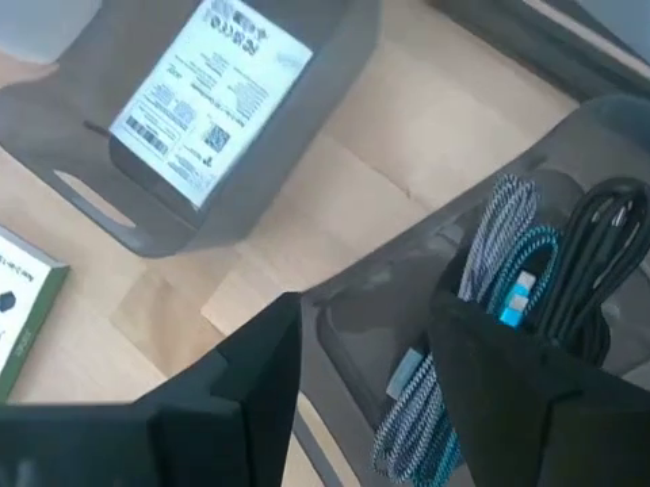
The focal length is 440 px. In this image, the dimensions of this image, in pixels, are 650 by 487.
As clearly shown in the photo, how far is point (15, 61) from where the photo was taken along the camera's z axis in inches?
12.57

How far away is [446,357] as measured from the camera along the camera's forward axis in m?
0.094

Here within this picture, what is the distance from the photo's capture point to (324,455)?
26.6cm

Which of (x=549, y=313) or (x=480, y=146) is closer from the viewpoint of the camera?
(x=549, y=313)

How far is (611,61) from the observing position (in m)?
0.241

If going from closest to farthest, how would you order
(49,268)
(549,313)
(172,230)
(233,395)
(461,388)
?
(233,395) < (461,388) < (549,313) < (172,230) < (49,268)

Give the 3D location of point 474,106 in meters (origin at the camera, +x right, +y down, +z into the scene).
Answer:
(0.088, -0.081, 0.262)

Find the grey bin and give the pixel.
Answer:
(645, 161)

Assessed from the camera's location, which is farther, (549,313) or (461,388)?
(549,313)

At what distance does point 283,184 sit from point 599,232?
174 mm

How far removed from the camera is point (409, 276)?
263 mm

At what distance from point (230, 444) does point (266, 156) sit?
24.2 cm

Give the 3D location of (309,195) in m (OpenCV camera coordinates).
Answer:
(-0.010, -0.030, 0.276)

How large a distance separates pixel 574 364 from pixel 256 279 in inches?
8.90

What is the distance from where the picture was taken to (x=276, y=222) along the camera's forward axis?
0.279 m

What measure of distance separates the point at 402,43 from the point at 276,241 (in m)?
0.145

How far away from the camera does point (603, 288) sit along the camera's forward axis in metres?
0.211

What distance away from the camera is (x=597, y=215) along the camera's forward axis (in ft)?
0.684
